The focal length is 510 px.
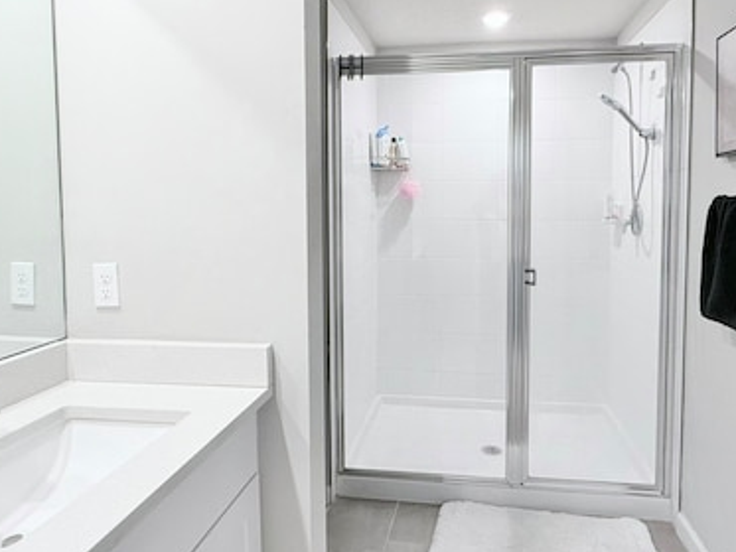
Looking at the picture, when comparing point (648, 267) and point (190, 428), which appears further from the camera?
point (648, 267)

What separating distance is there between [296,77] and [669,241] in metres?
1.86

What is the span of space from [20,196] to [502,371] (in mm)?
2244

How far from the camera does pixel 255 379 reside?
141 cm

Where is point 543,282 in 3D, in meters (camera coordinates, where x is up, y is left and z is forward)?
(-0.03, -0.95, 2.67)

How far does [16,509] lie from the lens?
1.23m

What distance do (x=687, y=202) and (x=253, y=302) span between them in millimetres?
1860

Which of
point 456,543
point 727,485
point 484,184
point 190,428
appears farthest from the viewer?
point 484,184

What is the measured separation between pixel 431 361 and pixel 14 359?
2.17m

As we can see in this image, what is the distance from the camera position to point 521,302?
8.20 ft

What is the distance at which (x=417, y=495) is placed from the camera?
2593 mm

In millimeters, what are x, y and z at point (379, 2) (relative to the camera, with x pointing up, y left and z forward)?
(1459, -74, 2598)

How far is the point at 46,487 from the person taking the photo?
129 centimetres

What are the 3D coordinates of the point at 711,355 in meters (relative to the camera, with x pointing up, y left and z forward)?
(-0.30, -1.34, 1.90)

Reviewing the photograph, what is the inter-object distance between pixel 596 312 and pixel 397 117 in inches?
61.6

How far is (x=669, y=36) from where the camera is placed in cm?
220

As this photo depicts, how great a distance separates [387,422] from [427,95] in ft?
6.17

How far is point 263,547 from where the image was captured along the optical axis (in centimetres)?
150

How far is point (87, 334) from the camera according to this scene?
1539mm

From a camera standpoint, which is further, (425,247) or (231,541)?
(425,247)

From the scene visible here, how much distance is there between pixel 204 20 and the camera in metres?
1.33

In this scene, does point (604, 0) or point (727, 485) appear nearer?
point (727, 485)

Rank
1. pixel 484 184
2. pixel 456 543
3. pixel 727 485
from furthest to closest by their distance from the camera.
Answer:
1. pixel 484 184
2. pixel 456 543
3. pixel 727 485
